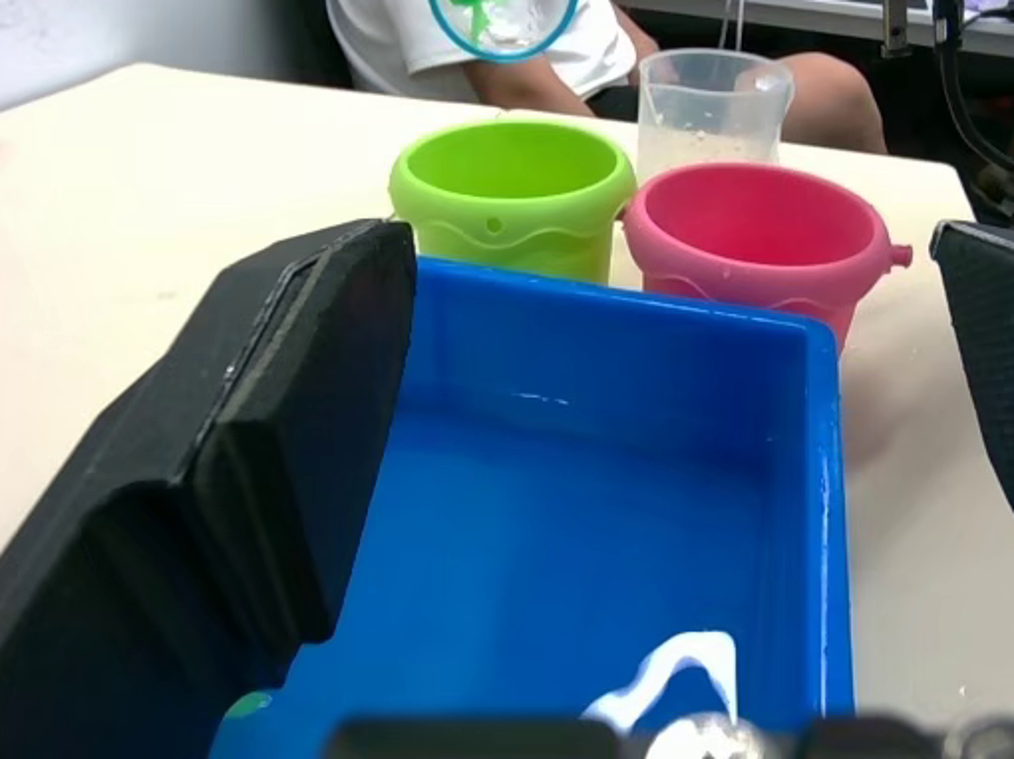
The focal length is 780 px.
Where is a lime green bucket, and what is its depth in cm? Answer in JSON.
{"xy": [535, 173], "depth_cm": 40.8}
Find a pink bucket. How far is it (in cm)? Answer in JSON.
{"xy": [778, 243], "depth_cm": 37.1}
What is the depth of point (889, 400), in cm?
36.6
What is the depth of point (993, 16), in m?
1.040
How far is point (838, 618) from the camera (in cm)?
17.7
